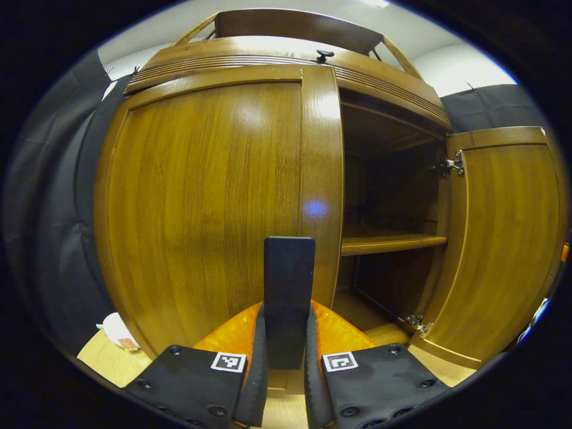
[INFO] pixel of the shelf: (391, 242)
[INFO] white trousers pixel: not in the image
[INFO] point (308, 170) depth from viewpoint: 160 millimeters
